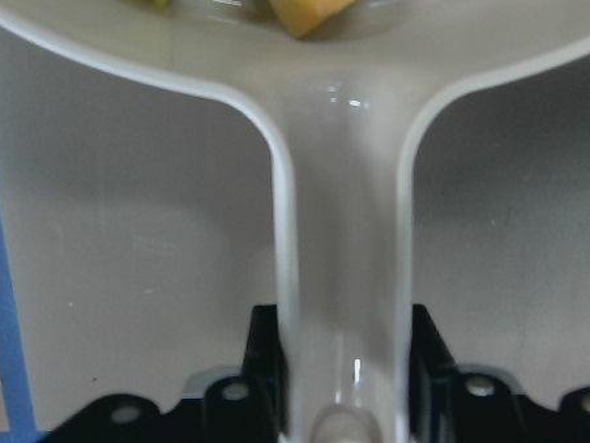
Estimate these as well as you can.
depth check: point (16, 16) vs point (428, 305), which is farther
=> point (428, 305)
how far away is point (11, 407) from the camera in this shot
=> approximately 0.233m
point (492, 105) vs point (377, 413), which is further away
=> point (492, 105)
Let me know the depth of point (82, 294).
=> approximately 0.216m
